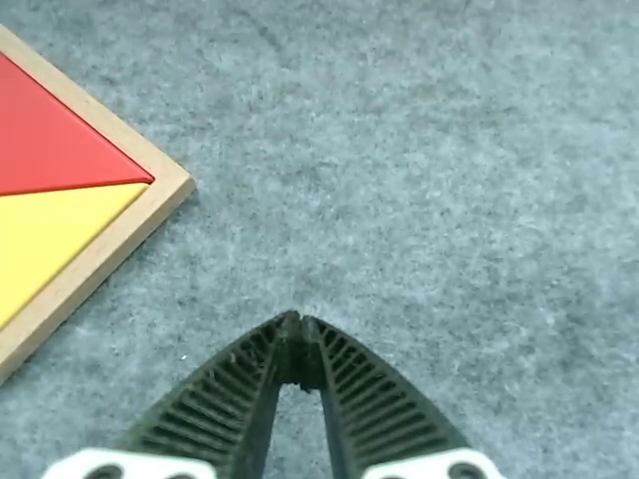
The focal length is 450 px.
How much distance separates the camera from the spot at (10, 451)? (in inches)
5.6 inches.
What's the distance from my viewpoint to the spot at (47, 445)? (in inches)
5.6 inches.
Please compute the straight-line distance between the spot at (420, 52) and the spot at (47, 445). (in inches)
7.8 inches.
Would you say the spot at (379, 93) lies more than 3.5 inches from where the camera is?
Yep.
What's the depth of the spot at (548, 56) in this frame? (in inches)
7.3 inches.
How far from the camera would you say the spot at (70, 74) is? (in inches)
7.7 inches.
